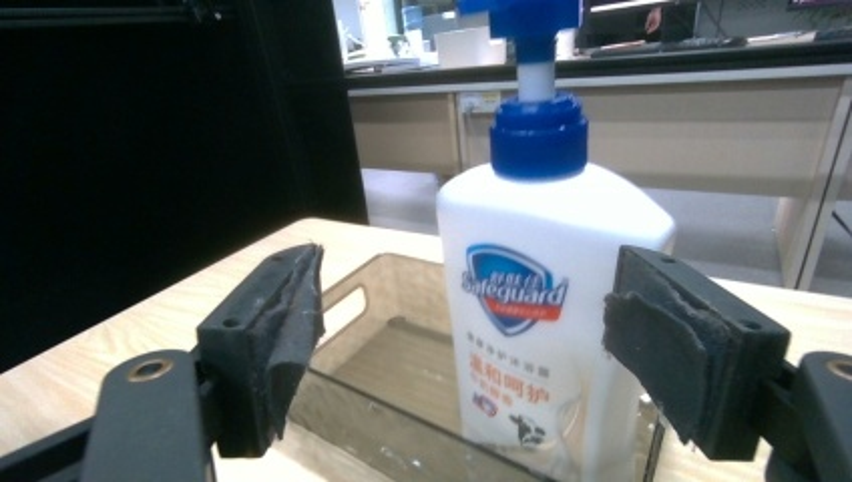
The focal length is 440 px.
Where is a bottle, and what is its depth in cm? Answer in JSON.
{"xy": [539, 213], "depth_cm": 15.4}
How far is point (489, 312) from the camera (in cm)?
18.6
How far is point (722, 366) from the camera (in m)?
0.071
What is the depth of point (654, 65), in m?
0.948
